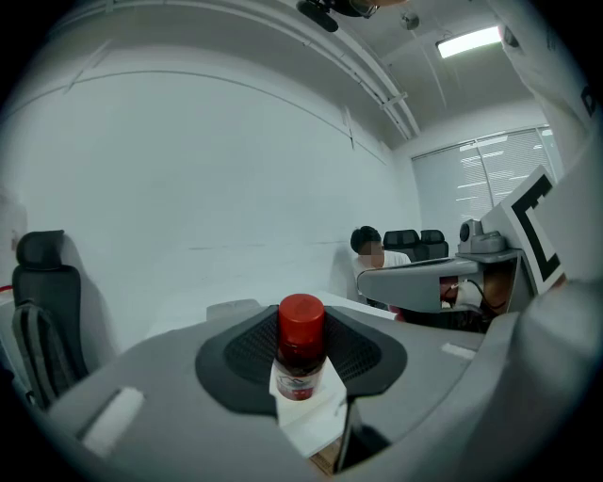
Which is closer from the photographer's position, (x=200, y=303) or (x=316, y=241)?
(x=200, y=303)

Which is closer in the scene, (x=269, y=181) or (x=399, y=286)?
(x=399, y=286)

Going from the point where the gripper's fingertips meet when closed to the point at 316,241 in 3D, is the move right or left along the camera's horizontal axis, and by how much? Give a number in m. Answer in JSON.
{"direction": "right", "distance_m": 0.084}

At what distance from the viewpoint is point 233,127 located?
0.624 metres

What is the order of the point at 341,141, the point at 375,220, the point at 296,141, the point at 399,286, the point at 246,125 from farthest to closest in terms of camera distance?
the point at 375,220 > the point at 341,141 > the point at 296,141 > the point at 246,125 > the point at 399,286

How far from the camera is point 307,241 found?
0.872 meters

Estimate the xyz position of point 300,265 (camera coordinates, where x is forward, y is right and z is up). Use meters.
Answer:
(0.830, -0.010, -0.154)

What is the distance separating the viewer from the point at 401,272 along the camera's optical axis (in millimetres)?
91

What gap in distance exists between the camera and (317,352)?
9.4 cm

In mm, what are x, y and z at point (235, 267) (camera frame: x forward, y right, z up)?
(619, -310, -135)

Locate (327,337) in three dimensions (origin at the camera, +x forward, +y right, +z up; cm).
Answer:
(9.5, 2.0, -7.6)

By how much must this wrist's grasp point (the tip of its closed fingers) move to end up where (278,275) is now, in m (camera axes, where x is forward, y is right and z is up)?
(0.634, -0.134, -0.143)

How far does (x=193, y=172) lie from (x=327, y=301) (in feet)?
2.964

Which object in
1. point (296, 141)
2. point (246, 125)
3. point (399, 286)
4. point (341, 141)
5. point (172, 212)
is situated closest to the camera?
point (399, 286)

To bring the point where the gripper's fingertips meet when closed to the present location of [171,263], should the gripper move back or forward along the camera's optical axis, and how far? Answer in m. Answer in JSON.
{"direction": "forward", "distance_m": 0.349}

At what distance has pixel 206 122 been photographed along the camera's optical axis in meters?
0.538

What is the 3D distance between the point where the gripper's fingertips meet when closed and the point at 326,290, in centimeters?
89.8

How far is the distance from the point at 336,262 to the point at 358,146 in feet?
4.398

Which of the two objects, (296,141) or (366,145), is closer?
(296,141)

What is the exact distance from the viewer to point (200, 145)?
530 millimetres

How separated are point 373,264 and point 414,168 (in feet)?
7.404

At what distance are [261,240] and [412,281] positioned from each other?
2.235ft

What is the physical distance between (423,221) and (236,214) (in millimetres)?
2595

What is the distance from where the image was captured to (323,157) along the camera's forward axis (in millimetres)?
1022

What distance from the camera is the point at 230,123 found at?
0.613 meters

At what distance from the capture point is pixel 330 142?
109.4cm

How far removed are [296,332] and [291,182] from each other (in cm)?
85.4
